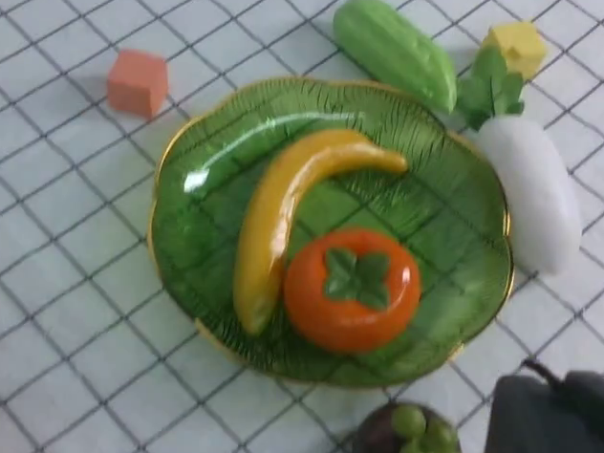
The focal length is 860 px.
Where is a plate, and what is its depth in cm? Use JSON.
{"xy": [434, 205], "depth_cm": 63.2}
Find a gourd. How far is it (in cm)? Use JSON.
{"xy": [396, 53], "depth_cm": 65.0}
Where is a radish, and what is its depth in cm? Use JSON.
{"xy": [515, 145], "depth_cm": 60.1}
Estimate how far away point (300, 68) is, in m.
0.722
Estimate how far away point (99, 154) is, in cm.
66.4
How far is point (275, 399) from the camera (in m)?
0.569
